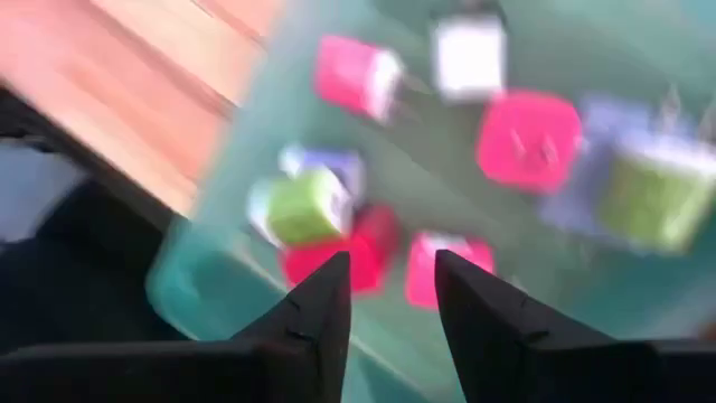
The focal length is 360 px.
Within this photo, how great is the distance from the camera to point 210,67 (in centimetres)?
21.8

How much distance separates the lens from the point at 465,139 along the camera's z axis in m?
0.184

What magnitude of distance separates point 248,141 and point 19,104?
0.643ft

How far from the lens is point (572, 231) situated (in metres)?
0.183

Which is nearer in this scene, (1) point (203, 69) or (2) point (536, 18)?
(2) point (536, 18)

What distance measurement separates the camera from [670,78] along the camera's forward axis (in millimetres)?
154

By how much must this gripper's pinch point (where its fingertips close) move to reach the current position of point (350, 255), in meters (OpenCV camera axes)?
(-0.018, 0.006, 0.057)

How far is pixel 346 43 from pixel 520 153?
0.285 ft

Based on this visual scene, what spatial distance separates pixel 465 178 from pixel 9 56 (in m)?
0.334

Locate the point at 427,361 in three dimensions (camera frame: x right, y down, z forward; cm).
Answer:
(4.0, 10.3, 23.5)

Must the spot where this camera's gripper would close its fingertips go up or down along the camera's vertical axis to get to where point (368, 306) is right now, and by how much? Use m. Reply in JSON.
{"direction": "down", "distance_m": 0.049}

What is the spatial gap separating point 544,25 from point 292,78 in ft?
0.424

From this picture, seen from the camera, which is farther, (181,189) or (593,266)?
(181,189)

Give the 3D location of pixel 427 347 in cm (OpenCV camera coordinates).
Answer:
(3.9, 9.3, 23.2)

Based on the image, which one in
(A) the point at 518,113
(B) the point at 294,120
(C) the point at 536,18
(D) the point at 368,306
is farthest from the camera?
(D) the point at 368,306

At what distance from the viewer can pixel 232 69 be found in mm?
214

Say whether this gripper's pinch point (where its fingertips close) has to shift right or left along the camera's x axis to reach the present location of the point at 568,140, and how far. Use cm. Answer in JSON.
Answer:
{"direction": "right", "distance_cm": 6.6}

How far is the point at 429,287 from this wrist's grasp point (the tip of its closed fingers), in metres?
0.069

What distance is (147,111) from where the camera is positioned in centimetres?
24.2

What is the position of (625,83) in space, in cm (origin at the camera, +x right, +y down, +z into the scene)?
(11.5, -5.3, 15.9)

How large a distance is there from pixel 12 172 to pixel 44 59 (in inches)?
5.22

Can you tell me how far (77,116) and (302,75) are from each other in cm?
18.4

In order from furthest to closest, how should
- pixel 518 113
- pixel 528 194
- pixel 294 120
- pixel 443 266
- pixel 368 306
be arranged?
pixel 368 306 > pixel 294 120 > pixel 528 194 > pixel 518 113 > pixel 443 266

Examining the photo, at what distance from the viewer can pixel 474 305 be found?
0.251 ft

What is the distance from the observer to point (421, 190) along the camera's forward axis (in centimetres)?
19.9

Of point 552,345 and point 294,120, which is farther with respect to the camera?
point 294,120

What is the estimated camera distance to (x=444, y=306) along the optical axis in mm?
95
